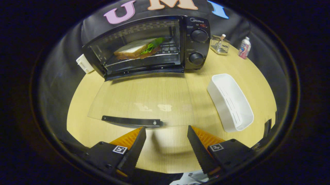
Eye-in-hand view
**Estimate depth: the black handle at (131,120).**
15.6 centimetres

**Which one's nearer, the spot at pixel (209,58) or the sandwich at (139,48)?**
the sandwich at (139,48)

**Between the sandwich at (139,48) and the black toaster oven at (195,41), how far is it?**
13.1 centimetres

**i need the depth for the spot at pixel (126,69)**
23.6 centimetres

**What's the distance to the black toaster oven at (195,41) from the camera position?**
14.0 centimetres

**What is the true 3D distance from the spot at pixel (126,69) to the black handle at (131,120)?**
18.4 centimetres

**What's the distance from my viewpoint to the spot at pixel (119,105)?**
20.3 centimetres

